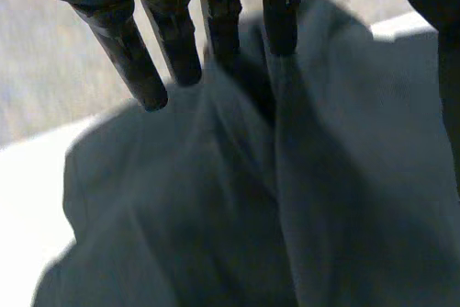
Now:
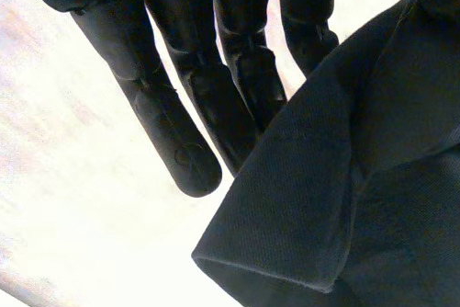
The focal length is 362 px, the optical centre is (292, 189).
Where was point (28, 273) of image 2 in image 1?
out of view
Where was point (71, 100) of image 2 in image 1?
out of view
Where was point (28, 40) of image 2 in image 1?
out of view
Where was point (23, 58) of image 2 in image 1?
out of view
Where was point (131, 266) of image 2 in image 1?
[58, 128]
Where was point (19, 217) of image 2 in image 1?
out of view
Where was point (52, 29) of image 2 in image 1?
out of view
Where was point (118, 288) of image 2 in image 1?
[36, 142]
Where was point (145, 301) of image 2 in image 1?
[51, 156]
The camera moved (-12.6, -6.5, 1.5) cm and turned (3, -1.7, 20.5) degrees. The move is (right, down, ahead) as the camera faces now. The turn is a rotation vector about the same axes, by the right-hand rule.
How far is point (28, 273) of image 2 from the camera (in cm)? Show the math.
Same point in image 1: out of view, so can't triangulate
Estimated depth ~ 60.9 cm
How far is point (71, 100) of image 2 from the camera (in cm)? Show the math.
Same point in image 1: out of view, so can't triangulate
Estimated depth ~ 56.4 cm
